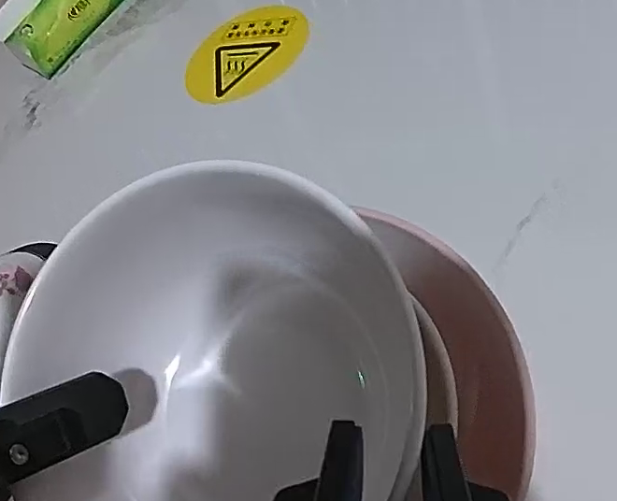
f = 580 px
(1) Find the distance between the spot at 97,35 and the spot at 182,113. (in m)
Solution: ~0.208 meters
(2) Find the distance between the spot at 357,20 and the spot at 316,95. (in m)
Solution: ~0.070 meters
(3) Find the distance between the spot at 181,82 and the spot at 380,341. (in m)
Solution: ~0.324 meters
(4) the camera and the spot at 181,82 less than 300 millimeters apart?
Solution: No
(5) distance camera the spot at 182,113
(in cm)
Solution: ~38.8 centimeters
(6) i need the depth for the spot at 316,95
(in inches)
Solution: ~13.5 inches
